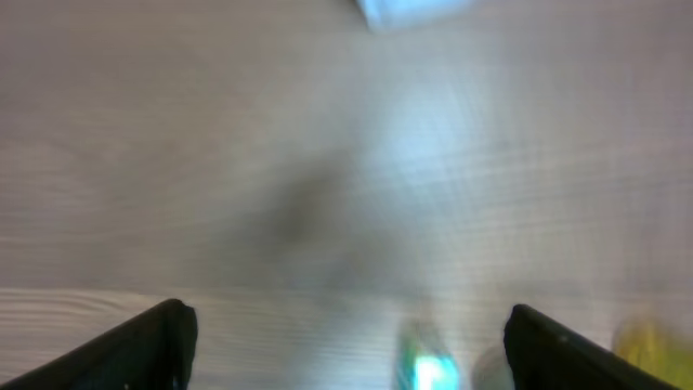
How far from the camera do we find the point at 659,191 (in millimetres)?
285

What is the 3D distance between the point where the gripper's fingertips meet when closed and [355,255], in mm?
204

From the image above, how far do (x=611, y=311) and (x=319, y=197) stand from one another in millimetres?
261

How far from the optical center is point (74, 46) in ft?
0.994

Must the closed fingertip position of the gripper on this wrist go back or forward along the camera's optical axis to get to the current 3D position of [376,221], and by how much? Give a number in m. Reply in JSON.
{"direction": "forward", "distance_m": 0.201}

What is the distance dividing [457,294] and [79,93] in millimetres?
369

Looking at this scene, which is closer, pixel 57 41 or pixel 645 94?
pixel 645 94

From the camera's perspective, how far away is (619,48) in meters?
0.283

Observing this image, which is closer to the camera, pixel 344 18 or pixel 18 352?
pixel 344 18

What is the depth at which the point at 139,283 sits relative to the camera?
0.308 meters

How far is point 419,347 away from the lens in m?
0.298

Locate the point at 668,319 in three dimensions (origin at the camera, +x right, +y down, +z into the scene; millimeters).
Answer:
(265, 102, 288)

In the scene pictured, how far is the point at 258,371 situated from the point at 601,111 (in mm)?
363

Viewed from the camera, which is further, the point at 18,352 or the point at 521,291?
the point at 18,352

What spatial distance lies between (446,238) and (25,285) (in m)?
0.374

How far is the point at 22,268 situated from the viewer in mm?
312

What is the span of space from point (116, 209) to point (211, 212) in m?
0.086

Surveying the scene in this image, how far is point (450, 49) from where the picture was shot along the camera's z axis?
289mm

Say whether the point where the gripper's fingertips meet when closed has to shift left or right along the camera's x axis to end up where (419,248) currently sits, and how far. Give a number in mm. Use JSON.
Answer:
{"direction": "right", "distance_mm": 61}

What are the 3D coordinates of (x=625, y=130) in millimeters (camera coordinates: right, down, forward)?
(227, -54, 285)

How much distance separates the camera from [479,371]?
29.7 centimetres

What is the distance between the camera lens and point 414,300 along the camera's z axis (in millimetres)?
297

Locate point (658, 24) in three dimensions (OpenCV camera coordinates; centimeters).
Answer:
(25.0, -13.8, 28.1)

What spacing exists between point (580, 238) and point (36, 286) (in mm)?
475

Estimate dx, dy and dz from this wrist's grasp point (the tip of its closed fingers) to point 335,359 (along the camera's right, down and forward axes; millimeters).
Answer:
(-10, 107, 207)
